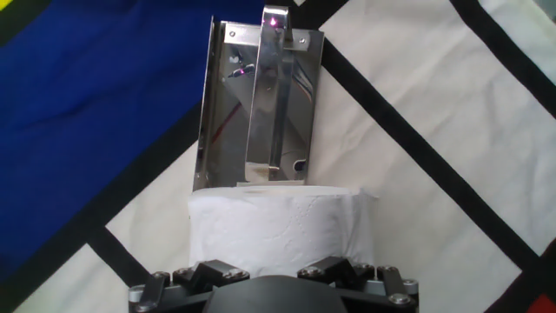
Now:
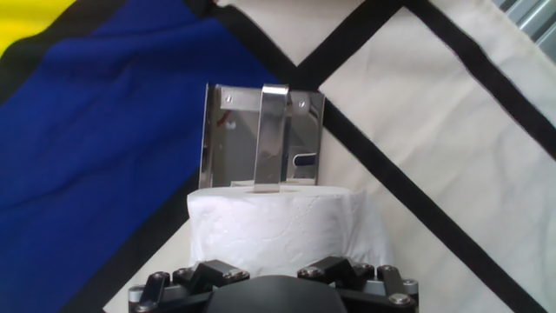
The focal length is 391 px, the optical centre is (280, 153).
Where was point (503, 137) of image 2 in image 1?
[493, 83]
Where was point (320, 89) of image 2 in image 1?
[320, 29]
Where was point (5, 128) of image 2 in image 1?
[20, 52]
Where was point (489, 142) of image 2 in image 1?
[480, 86]
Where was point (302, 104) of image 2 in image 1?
[302, 41]
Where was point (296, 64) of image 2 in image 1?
[298, 4]
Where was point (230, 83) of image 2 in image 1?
[235, 17]
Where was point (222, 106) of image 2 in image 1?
[226, 40]
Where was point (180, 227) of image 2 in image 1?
[181, 154]
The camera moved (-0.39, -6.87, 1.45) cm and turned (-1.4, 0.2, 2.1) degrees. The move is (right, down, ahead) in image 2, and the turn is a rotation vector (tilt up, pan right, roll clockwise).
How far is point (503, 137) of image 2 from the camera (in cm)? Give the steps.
Same point in image 1: (493, 83)
Lens distortion: small
Without the rotation = (493, 83) rotated by (1.4, -0.2, -2.1) degrees = (489, 65)
Parallax in y = 65 - 137 = -72 px
Pixels from centre = 65 - 153 = -88 px
Depth = (focal length · move down - pixels from centre · move ahead) / parallax = (391 · (-6.87) - (-88) · 1.45) / (-72) = (-2686.17 - (-127.6)) / (-72) = -2558.57 / (-72) = 35.5 cm
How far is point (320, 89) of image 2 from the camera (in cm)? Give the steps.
Same point in image 1: (320, 29)
Lens distortion: small
Without the rotation = (320, 29) rotated by (1.4, -0.2, -2.1) degrees = (314, 17)
Parallax in y = 17 - 89 = -72 px
Pixels from centre = 17 - 153 = -136 px
Depth = (focal length · move down - pixels from centre · move ahead) / parallax = (391 · (-6.87) - (-136) · 1.45) / (-72) = (-2686.17 - (-197.2)) / (-72) = -2488.97 / (-72) = 34.6 cm
